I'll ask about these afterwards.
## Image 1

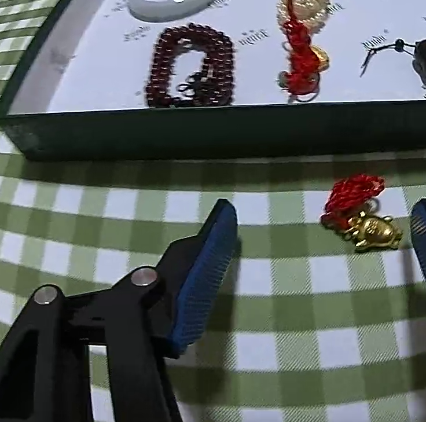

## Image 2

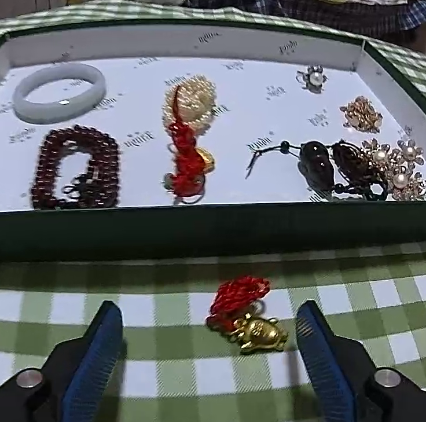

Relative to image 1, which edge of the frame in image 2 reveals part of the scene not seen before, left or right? right
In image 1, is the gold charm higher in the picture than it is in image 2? yes
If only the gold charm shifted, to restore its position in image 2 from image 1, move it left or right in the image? left
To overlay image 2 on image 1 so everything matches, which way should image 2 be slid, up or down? up
